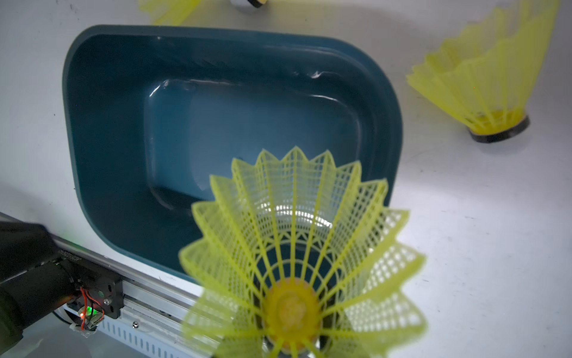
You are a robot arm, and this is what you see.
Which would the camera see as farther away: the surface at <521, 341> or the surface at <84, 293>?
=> surface at <84, 293>
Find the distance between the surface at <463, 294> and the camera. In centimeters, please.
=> 16.9
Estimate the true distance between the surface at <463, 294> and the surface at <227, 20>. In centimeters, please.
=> 29.8
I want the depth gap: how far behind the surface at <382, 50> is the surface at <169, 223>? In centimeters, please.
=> 4.9
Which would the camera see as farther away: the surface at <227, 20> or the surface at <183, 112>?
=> surface at <183, 112>
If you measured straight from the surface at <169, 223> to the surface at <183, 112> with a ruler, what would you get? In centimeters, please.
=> 10.3
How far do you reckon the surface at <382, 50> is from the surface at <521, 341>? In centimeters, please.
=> 24.7
